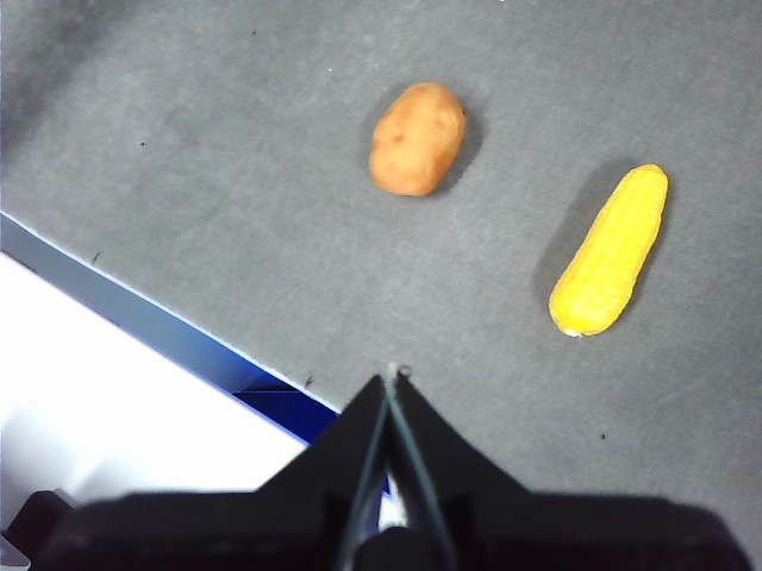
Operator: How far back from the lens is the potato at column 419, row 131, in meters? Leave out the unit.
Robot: 0.382
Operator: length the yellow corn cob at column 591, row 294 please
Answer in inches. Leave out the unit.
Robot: 5.2
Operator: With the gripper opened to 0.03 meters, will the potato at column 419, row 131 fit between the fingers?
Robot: No
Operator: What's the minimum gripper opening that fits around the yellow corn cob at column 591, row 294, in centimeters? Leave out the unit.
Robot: 4.0
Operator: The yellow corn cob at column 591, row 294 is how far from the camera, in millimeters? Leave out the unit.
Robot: 343
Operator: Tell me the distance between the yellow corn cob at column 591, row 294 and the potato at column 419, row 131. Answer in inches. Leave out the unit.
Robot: 6.4
